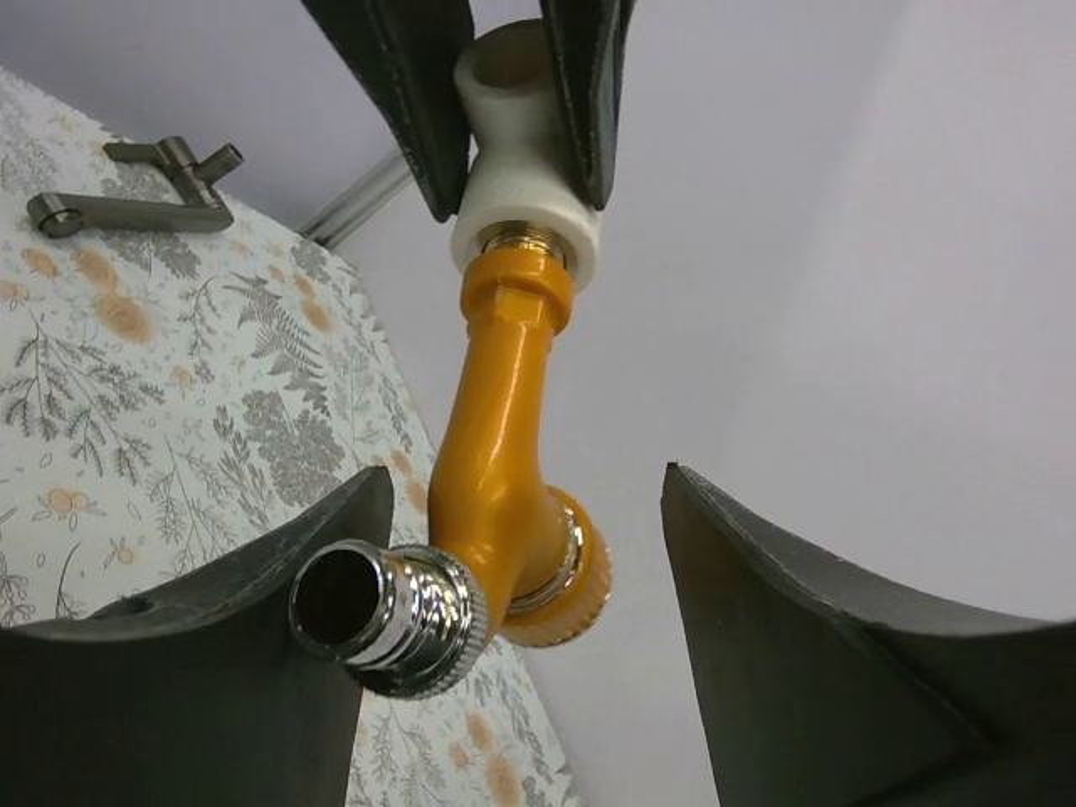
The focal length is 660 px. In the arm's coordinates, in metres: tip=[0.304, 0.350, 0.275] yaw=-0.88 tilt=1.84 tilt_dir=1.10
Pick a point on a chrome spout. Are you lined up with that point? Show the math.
Chrome spout: at (389, 616)
Spot straight below the gripper: left of the image
Error right in the image ≈ -0.023 m (measured parallel to the ground, though from here the point appears right of the landing spot)
Error up in the image ≈ -0.064 m
Image right, in the arm's axes = (cos(yaw), sin(yaw)) = (cos(-0.88), sin(-0.88)) = (0.637, -0.771)
Image up, in the arm's axes = (-sin(yaw), cos(yaw)) = (0.771, 0.637)
Move = error right × image right + error up × image up = -0.023 × (0.637, -0.771) + (-0.064) × (0.771, 0.637) = (-0.064, -0.023) m
Target = tip + move = (0.304, 0.350) + (-0.064, -0.023) = (0.240, 0.327) m
Distance to move = √((-0.064)² + (-0.023)²) = 0.068 m
Lined up (within 0.02 m)? 0.068 ≥ 0.02, so no
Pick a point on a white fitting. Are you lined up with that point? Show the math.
White fitting: at (520, 184)
Spot straight below the gripper: left of the image
Error right in the image ≈ -0.051 m (measured parallel to the ground, though from here the point appears right of the landing spot)
Error up in the image ≈ 0.029 m
Image right, in the arm's axes = (cos(yaw), sin(yaw)) = (cos(-0.88), sin(-0.88)) = (0.637, -0.771)
Image up, in the arm's axes = (-sin(yaw), cos(yaw)) = (0.771, 0.637)
Move = error right × image right + error up × image up = -0.051 × (0.637, -0.771) + 0.029 × (0.771, 0.637) = (-0.010, 0.058) m
Target = tip + move = (0.304, 0.350) + (-0.010, 0.058) = (0.294, 0.408) m
Distance to move = √((-0.010)² + 0.058²) = 0.059 m
Lined up (within 0.02 m)? 0.059 ≥ 0.02, so no
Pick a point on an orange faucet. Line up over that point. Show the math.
Orange faucet: at (496, 422)
Spot straight below the gripper: left of the image
Error right in the image ≈ -0.018 m (measured parallel to the ground, though from here the point appears right of the landing spot)
Error up in the image ≈ -0.010 m
Image right, in the arm's axes = (cos(yaw), sin(yaw)) = (cos(-0.88), sin(-0.88)) = (0.637, -0.771)
Image up, in the arm's axes = (-sin(yaw), cos(yaw)) = (0.771, 0.637)
Move = error right × image right + error up × image up = -0.018 × (0.637, -0.771) + (-0.010) × (0.771, 0.637) = (-0.019, 0.008) m
Target = tip + move = (0.304, 0.350) + (-0.019, 0.008) = (0.285, 0.358) m
Distance to move = √((-0.019)² + 0.008²) = 0.021 m
Lined up before the move (within 0.02 m)? 0.021 ≥ 0.02, so no
